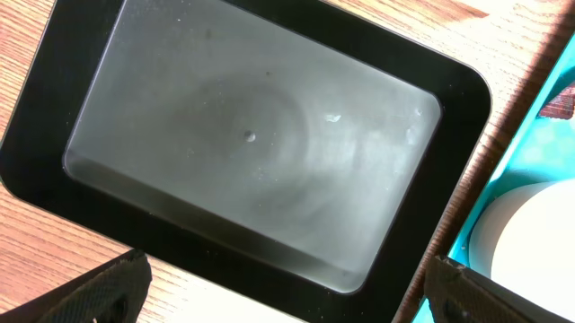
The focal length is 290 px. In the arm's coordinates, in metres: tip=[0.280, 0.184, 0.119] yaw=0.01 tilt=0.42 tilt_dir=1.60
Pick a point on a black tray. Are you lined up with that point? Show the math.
Black tray: at (200, 241)
Where the gripper would land: (289, 200)
Error right in the picture ≈ -0.066 m
Error up in the picture ≈ -0.031 m
Picture right, in the arm's axes = (cos(yaw), sin(yaw)) = (cos(0.01), sin(0.01)) = (1.000, 0.010)
Picture up, in the arm's axes = (-sin(yaw), cos(yaw)) = (-0.010, 1.000)
Move = error right · picture right + error up · picture up = -0.066 · (1.000, 0.010) + (-0.031) · (-0.010, 1.000) = (-0.066, -0.032) m
Target = tip + move = (0.280, 0.184) + (-0.066, -0.032) = (0.214, 0.152) m
Length of the move = √((-0.066)² + (-0.032)²) = 0.073 m
Lined up (within 0.02 m)? 0.073 ≥ 0.02, so no
